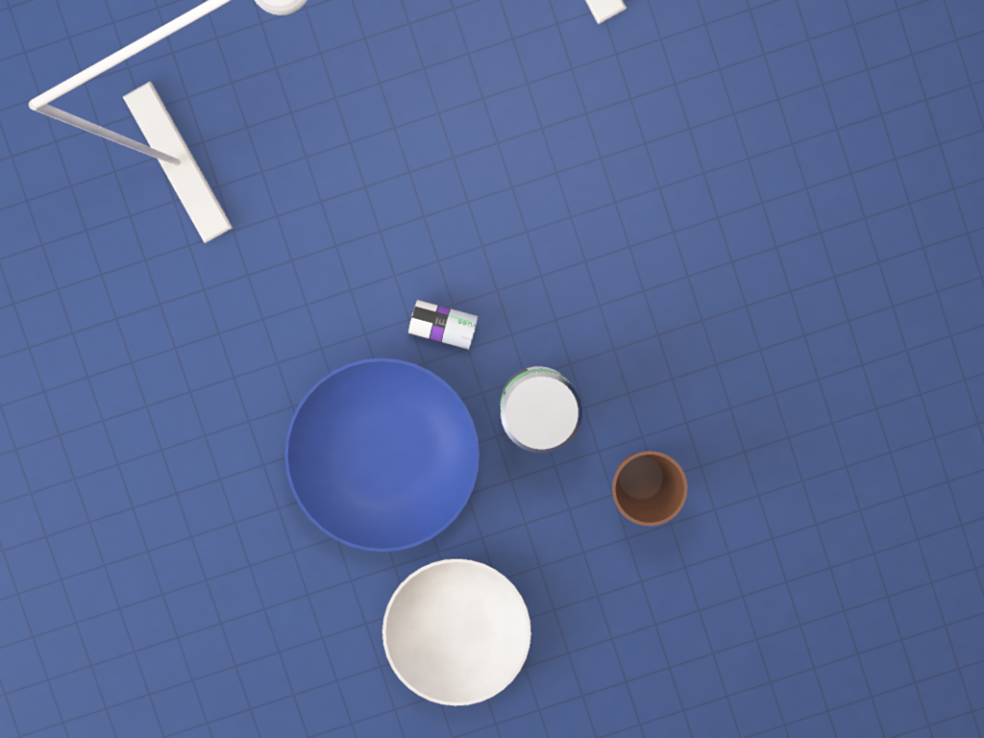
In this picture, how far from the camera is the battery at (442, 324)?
Somewhere near 1.41 metres.
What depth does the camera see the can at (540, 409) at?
About 1.34 metres from the camera.
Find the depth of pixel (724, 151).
Looks like 1.43 metres.
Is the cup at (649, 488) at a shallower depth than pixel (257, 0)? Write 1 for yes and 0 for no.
0
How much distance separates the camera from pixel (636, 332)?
1.44 metres.
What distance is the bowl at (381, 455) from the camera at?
It's roughly 1.45 metres from the lens.
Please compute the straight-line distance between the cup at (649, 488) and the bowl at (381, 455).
Estimated: 0.26 metres.
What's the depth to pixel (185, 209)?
1.43 metres from the camera.
